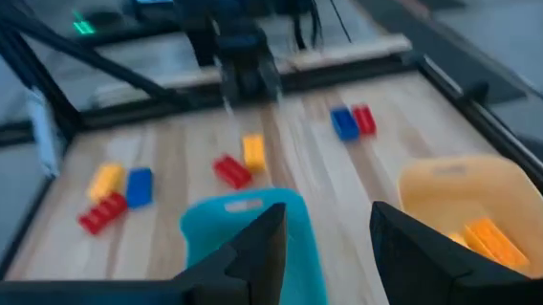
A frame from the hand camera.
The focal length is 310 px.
[request] If you push the blue block located at (x=139, y=193) sideways from its right side, as seen from the camera, does it move away from the gripper or toward the gripper?
[reply] away from the gripper
[request] Asked which side of the blue block located at (x=139, y=193) the red block located at (x=232, y=172) is on, which answer would be a lie, right or left?
[reply] left
[request] In the camera's view, would moving the gripper a little to the left bring it sideways nearer to the red block located at (x=232, y=172)?
[reply] yes
